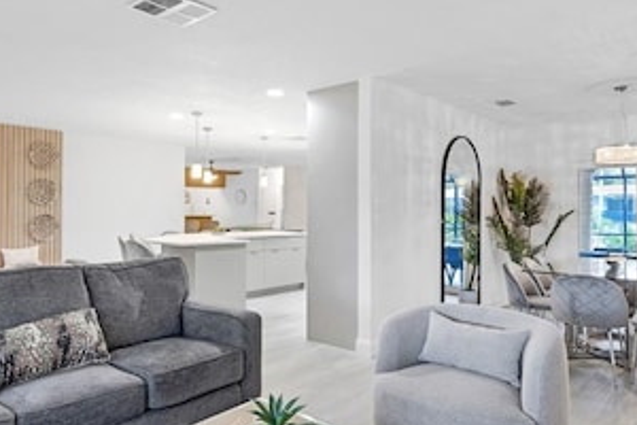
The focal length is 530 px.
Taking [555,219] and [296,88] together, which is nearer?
[296,88]

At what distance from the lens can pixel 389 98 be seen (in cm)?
486

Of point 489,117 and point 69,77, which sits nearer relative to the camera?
point 69,77

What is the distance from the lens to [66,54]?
378 centimetres

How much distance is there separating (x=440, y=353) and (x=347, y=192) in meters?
2.22

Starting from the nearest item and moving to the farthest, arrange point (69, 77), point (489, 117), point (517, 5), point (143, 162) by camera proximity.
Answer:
point (517, 5)
point (69, 77)
point (489, 117)
point (143, 162)

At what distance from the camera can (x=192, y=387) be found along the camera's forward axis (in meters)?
2.69

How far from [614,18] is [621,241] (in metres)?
4.22

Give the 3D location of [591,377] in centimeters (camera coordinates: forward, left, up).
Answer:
(418, -206, -125)

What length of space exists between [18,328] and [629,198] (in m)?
6.64

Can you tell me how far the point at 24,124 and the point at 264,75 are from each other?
14.4ft

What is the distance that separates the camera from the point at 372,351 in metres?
4.62

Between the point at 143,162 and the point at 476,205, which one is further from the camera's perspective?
the point at 143,162

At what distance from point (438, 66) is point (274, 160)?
693 centimetres

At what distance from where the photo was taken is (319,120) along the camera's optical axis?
501 centimetres

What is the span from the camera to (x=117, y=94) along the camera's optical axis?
16.9 feet

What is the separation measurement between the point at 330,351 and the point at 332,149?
1832mm

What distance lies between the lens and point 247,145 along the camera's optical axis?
8949mm

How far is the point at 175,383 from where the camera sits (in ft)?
8.51

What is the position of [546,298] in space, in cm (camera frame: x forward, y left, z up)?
(507, -210, -80)

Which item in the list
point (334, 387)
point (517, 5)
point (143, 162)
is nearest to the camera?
point (517, 5)

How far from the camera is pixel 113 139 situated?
26.9ft

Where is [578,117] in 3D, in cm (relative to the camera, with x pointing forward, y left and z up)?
(668, -316, 116)
